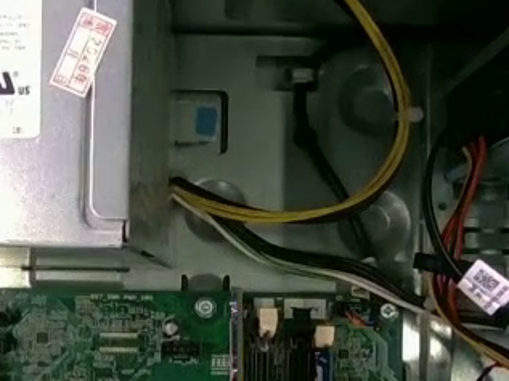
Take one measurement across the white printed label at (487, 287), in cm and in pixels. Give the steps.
Physical size ≈ 1.3 cm
Opposite edges: (467, 270), (505, 302)
Apparent size = √((505 - 467)² + (302 - 270)²) = 50 px
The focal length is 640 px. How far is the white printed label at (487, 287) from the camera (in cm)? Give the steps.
Distance from the camera = focal length × physical size / apparent size = 640 × 1.3 / 50 = 16.6 cm
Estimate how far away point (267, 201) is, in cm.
26.3
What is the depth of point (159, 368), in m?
0.25
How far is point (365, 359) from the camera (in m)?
0.25
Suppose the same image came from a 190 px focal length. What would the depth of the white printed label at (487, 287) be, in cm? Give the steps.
Distance from the camera = focal length × physical size / apparent size = 190 × 1.3 / 50 = 4.9 cm
